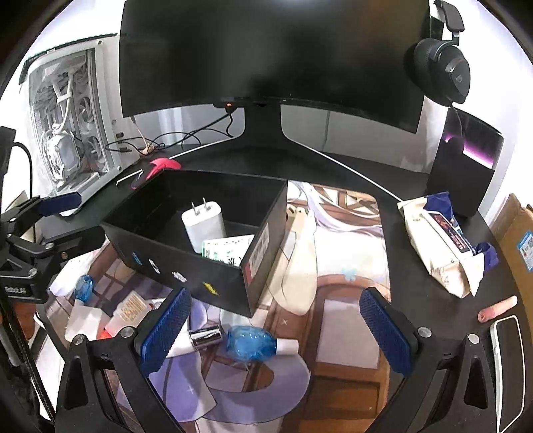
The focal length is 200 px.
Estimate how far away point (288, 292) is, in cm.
18.7
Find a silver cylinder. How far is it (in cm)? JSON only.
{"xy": [207, 336], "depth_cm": 13.8}
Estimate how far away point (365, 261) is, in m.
0.214
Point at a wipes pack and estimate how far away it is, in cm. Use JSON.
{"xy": [443, 246], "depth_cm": 19.3}
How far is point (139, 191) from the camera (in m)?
0.202
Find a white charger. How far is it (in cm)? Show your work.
Pixel: (205, 225)
Endpoints: (186, 232), (223, 219)
Apparent size = sqrt((223 - 186)**2 + (232 - 219)**2) = 39 px
Actual size ~ 4.1 cm
Depth = focal length * actual size / apparent size = 200 * 4.1 / 39 = 21.0 cm
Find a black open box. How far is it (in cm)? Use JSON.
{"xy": [213, 283], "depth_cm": 14.1}
